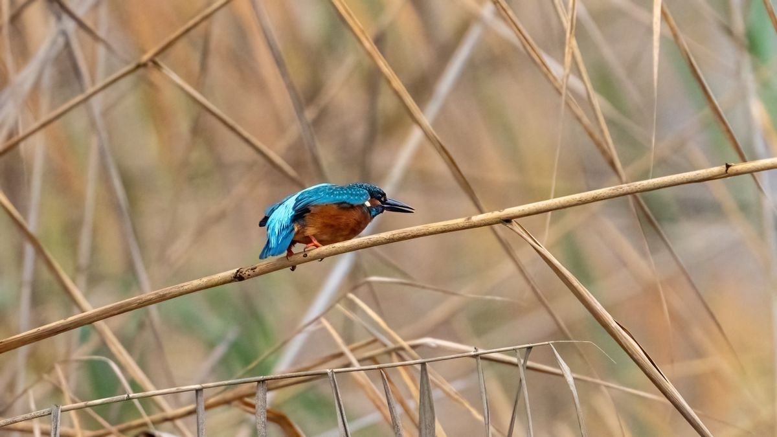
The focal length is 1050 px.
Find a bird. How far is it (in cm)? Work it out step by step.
Position in the image: (324, 216)
Opposite edges: (268, 232), (411, 207)
Size in the image = √((411 − 268)² + (232 − 207)²) = 145 px
Real size ≈ 14.5 cm
Depth = focal length × real size ÷ size in the image = 1050 × 14.5 ÷ 145 = 105.0 cm
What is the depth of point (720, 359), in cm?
145.7
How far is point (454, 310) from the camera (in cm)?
151.3
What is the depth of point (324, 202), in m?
1.044
